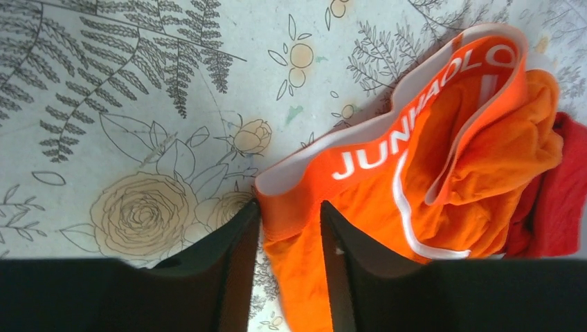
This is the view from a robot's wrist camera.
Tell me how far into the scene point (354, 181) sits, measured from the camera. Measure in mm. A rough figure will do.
170 mm.
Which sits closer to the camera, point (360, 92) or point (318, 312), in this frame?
Point (360, 92).
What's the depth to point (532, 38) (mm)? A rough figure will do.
250 mm.
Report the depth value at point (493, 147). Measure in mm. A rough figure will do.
188 mm.
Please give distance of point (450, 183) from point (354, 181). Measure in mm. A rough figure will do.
74 mm.
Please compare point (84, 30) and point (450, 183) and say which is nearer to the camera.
Point (84, 30).
